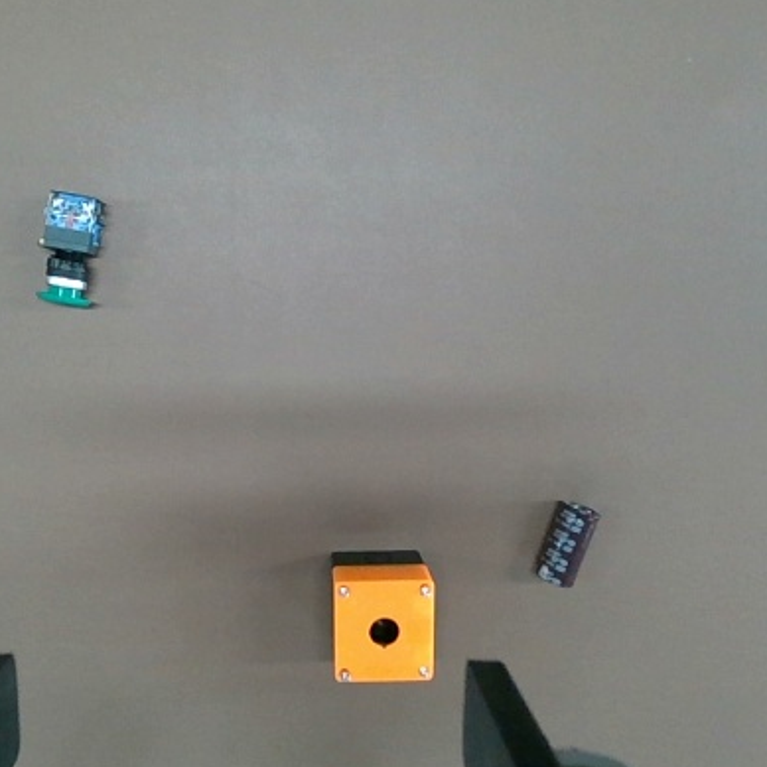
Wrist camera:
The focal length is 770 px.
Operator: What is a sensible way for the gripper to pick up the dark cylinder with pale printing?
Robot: Grip gently across its sides
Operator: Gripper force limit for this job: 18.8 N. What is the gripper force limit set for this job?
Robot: 18.8 N
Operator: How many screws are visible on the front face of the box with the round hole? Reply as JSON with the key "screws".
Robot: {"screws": 4}
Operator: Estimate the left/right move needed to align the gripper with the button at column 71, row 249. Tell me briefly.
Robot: I'd say 5.8 inches to the left.
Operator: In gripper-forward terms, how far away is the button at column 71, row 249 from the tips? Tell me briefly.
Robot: About 15.5 inches.
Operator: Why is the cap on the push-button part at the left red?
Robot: It isn't red; it's green.
